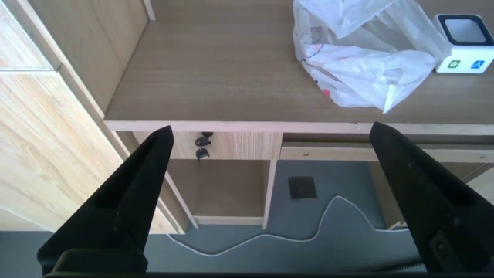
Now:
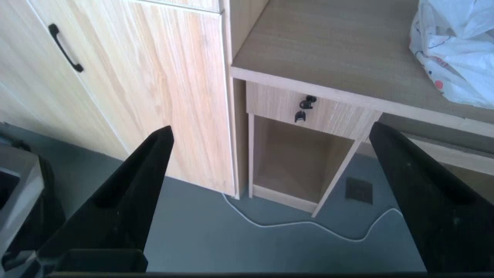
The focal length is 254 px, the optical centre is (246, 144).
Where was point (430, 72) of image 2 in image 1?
[316, 80]
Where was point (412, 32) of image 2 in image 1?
[294, 38]
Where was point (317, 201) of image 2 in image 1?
[262, 214]
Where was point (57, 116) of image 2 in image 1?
out of view
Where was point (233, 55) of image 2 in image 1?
[103, 106]
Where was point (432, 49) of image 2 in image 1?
[311, 58]
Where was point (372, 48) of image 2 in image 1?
[260, 62]
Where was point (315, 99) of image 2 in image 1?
[211, 133]
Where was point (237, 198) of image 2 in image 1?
[182, 233]
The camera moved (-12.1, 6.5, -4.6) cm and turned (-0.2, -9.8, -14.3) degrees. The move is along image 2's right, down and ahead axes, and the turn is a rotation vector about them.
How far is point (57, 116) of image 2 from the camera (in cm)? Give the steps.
Match in image 1: out of view, so can't triangulate
Depth by eye ≈ 94.7 cm
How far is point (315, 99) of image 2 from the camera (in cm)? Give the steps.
Match in image 1: (211, 133)
Lens distortion: small
With the camera's turn undone = (211, 133) rotated by (0.2, 9.8, 14.3) degrees = (258, 129)
Disparity in x = 258 − 315 = -57 px
Pixels from centre = 258 − 246 = 12 px
Depth = (focal length × move right − pixels from centre × move ahead) ÷ disparity = (254 × (-12.1) − 12 × (-4.6)) ÷ (-57) = (-3073.4 − (-55.2)) ÷ (-57) = -3018.2 ÷ (-57) = 53.0 cm
